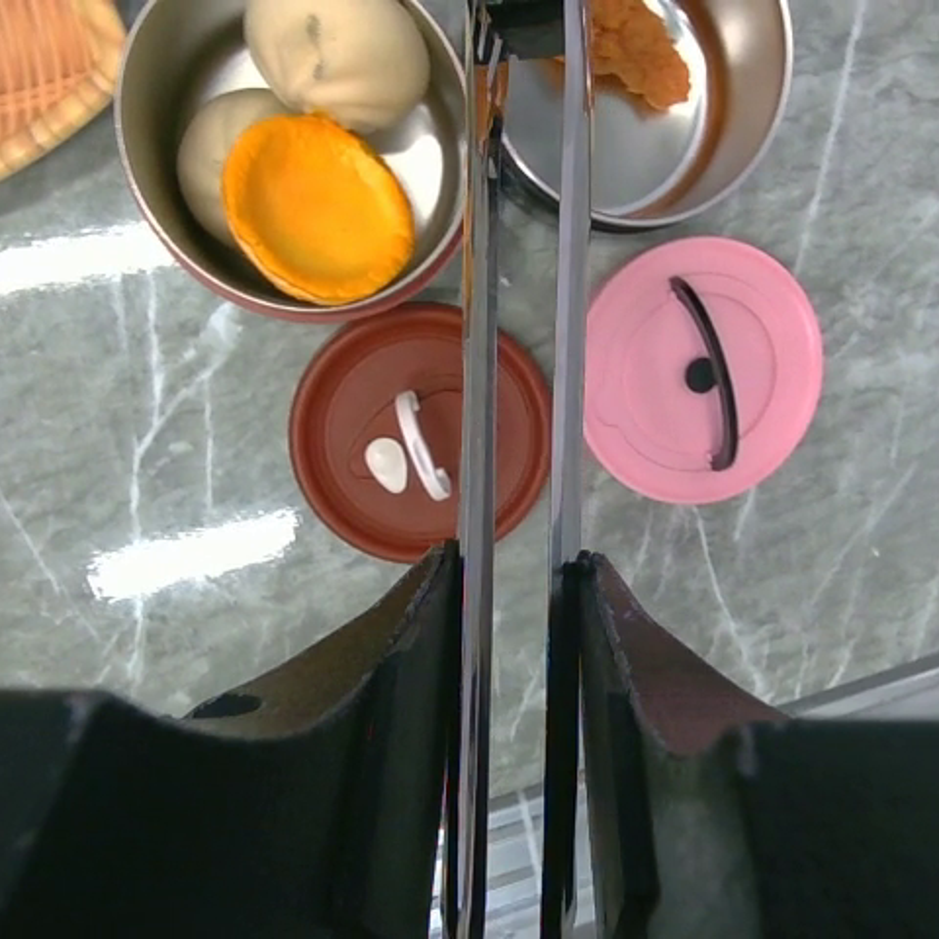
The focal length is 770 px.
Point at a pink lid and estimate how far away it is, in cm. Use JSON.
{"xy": [654, 431], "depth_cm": 35.2}
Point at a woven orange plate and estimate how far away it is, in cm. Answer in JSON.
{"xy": [22, 69], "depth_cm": 26.5}
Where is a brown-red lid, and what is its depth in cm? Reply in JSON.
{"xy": [405, 351], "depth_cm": 32.1}
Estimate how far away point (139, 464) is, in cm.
32.4
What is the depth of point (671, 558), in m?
0.388
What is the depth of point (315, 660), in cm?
8.9
